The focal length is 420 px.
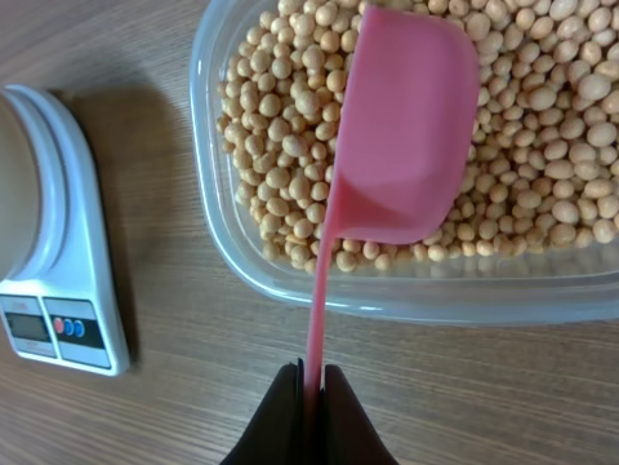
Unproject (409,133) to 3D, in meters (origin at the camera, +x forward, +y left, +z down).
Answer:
(0.106, -0.025, -0.025)

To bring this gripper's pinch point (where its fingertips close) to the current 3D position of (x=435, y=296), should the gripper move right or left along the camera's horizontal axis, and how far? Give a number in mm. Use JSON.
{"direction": "right", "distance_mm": 36}

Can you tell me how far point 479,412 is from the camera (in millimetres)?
188

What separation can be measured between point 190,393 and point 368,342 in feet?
0.473

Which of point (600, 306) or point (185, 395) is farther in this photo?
point (185, 395)

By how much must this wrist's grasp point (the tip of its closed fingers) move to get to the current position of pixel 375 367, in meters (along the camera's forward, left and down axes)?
(0.117, -0.033, 0.034)

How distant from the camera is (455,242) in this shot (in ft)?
0.441

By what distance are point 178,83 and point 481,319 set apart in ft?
0.724

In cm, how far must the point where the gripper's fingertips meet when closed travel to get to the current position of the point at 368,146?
6.0

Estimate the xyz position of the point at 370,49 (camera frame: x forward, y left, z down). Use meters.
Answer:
(0.106, -0.016, -0.046)

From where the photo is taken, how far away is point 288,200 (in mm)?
148

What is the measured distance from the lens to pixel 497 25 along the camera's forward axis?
119 mm

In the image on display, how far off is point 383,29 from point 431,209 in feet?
0.158

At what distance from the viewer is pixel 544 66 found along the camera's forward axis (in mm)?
119

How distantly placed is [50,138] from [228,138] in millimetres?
188

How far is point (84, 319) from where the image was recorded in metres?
0.303

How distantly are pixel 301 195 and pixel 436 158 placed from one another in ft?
0.165

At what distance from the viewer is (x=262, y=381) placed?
251 millimetres

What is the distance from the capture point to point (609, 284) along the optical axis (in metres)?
0.099

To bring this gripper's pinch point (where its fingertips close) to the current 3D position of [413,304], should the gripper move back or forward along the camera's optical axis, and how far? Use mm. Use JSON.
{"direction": "forward", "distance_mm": 25}

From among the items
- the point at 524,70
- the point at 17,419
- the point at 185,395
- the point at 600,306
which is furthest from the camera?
the point at 17,419

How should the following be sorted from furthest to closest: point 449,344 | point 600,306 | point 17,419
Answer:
point 17,419
point 449,344
point 600,306

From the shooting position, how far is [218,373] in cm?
26.9

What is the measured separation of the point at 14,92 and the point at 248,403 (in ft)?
0.871

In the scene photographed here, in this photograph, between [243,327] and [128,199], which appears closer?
[243,327]

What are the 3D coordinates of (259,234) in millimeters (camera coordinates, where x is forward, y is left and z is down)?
(156, 18, 1)

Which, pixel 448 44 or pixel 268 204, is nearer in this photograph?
pixel 448 44
